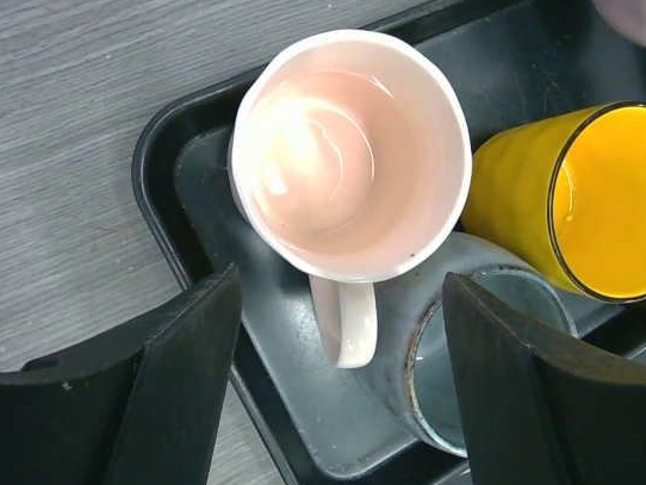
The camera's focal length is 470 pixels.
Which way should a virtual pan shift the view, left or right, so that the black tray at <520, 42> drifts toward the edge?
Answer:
Left
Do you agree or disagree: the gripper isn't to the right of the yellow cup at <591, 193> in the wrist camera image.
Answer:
Agree
